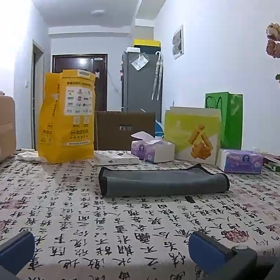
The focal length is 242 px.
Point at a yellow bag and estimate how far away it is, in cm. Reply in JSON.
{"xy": [67, 116], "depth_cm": 73.5}
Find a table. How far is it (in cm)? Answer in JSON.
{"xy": [81, 217], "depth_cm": 38.9}
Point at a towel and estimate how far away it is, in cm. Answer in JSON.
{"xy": [161, 181], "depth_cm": 53.8}
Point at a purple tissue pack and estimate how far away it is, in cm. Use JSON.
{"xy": [241, 161], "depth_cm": 66.3}
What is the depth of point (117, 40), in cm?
451.6
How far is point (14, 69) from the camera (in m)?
2.689
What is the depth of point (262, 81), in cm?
105.0
